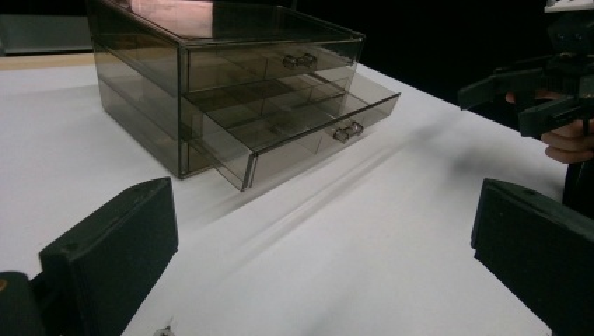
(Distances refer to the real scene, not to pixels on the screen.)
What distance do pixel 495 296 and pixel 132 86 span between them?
0.32 meters

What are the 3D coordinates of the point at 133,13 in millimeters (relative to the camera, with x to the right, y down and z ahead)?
(-114, -108, 211)

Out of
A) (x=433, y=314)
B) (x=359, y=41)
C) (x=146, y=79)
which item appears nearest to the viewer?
(x=433, y=314)

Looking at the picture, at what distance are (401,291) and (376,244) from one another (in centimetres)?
4.0

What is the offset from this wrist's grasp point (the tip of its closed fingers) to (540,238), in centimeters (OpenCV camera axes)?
(4.5, 0.9, -4.5)

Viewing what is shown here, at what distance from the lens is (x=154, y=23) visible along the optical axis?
20.2 centimetres

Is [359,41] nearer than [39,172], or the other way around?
[39,172]

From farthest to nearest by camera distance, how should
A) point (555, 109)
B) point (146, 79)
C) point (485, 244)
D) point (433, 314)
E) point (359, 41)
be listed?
1. point (359, 41)
2. point (555, 109)
3. point (146, 79)
4. point (433, 314)
5. point (485, 244)

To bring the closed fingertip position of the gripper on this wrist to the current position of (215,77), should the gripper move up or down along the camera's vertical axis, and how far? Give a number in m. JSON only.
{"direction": "up", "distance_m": 0.071}

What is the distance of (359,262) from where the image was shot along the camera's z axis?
219 millimetres

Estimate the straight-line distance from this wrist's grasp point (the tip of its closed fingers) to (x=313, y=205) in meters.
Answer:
0.14

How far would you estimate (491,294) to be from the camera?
22.2 cm

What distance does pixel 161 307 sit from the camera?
0.16 metres

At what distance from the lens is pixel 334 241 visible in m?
0.23

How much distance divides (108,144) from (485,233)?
0.28 meters

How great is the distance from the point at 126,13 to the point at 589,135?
0.43 meters

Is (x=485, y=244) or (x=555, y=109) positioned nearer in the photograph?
(x=485, y=244)

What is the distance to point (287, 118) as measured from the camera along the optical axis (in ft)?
1.00

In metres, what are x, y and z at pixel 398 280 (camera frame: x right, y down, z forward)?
(0.071, 0.079, 0.213)

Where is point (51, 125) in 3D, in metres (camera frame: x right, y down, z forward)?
(-0.211, -0.037, 0.259)

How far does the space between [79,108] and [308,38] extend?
0.743 feet

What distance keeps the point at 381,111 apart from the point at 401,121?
12.9cm

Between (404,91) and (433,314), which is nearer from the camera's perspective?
(433,314)

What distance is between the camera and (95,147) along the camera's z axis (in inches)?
9.82

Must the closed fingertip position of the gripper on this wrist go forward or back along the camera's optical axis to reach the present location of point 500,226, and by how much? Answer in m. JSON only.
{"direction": "back", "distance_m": 0.036}

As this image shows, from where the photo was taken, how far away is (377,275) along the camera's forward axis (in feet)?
0.70

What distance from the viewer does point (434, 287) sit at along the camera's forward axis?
21.6 cm
